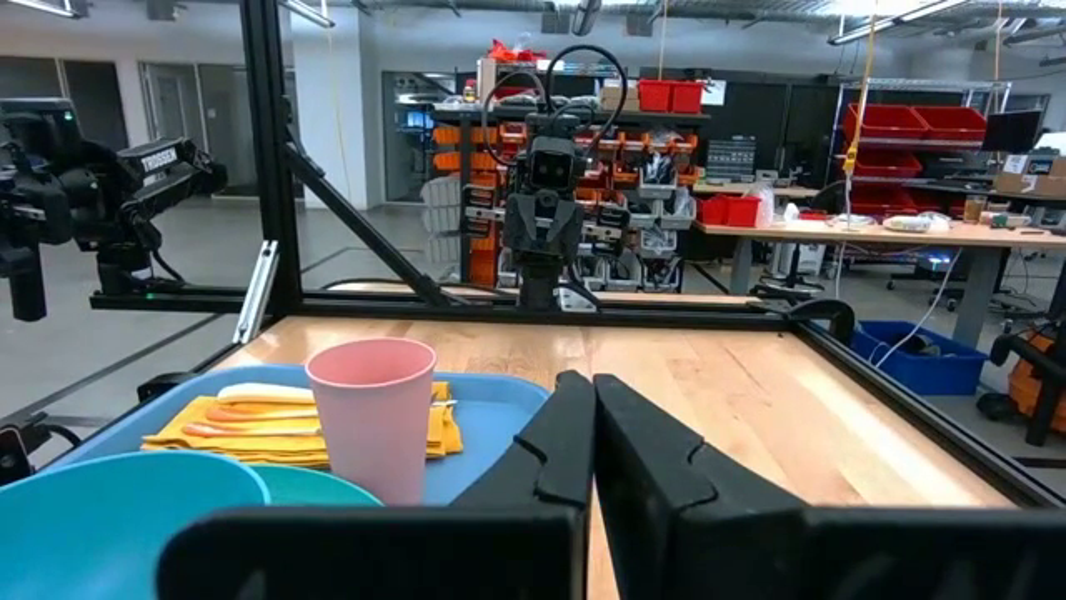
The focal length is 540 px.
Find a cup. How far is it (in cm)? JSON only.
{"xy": [393, 397], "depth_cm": 33.6}
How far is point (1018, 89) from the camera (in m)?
4.39
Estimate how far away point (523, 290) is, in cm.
78.9
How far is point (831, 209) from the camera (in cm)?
299.0
